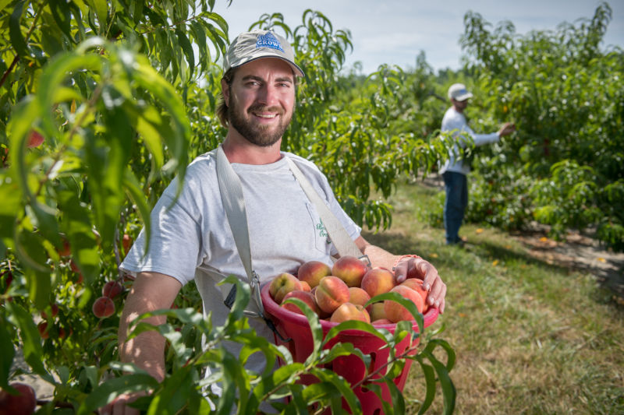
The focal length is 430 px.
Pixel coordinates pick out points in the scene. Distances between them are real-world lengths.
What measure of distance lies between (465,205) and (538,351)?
7.81 ft

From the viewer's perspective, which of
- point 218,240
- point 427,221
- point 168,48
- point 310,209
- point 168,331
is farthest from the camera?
point 427,221

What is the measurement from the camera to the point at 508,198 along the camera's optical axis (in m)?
5.82

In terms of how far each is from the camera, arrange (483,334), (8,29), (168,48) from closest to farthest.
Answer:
(8,29)
(168,48)
(483,334)

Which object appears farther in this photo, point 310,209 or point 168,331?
point 310,209

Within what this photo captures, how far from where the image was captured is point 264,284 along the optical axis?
1329mm

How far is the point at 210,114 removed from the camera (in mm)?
2318

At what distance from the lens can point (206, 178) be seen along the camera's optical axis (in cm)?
132

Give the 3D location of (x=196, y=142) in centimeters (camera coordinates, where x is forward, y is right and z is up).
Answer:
(209, -56, 32)

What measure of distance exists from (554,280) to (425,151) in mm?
2349

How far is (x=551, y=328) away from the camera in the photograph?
3100 mm

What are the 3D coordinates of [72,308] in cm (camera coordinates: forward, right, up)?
(180, -101, -43)

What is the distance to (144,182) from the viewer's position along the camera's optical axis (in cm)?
192

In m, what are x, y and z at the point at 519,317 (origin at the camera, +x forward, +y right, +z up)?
(3.29, 1.59, -0.85)

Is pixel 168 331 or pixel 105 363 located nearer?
pixel 168 331

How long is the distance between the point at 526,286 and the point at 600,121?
1952mm

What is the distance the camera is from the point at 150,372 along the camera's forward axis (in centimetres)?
90

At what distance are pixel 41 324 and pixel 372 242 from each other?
390 centimetres

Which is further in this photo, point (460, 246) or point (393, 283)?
point (460, 246)

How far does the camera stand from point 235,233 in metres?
1.24

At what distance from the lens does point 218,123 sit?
219 centimetres

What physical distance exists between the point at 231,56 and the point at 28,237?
1.26 metres

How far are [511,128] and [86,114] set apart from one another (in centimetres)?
508
